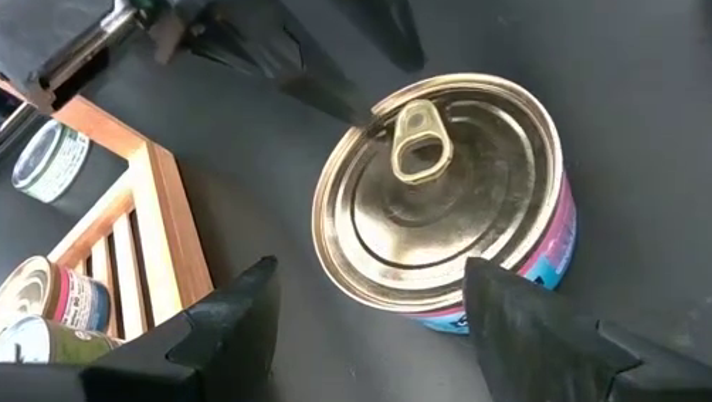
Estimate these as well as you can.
**Question:** Which is closer to where the photo was taken from, the surface at column 115, row 115 or the surface at column 636, row 104?
**Answer:** The nearer to the camera, of the surface at column 115, row 115 and the surface at column 636, row 104, is the surface at column 636, row 104.

**Question:** Find the distance between the surface at column 651, row 210 and the camera.
**Answer:** In camera coordinates, the surface at column 651, row 210 has a depth of 153 millimetres.

**Question:** Determine whether the surface at column 620, row 374 is located at a distance greater than 31 millimetres from the camera.
**Answer:** Yes

